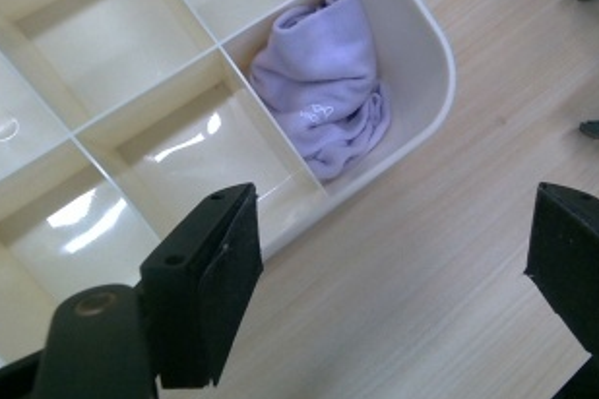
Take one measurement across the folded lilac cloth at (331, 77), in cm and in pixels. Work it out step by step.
Physical size ≈ 6.0 cm
Edges: (284, 11), (377, 143)
Apparent size = √((377 - 284)² + (143 - 11)²) = 161 px
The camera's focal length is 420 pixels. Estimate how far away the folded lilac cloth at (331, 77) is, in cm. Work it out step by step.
Distance from the camera = focal length × physical size / apparent size = 420 × 6.0 / 161 = 15.7 cm
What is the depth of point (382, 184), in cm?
21.7
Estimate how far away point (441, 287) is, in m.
0.226
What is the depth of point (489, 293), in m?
0.235
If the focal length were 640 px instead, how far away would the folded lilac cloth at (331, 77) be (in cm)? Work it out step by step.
Distance from the camera = focal length × physical size / apparent size = 640 × 6.0 / 161 = 23.9 cm
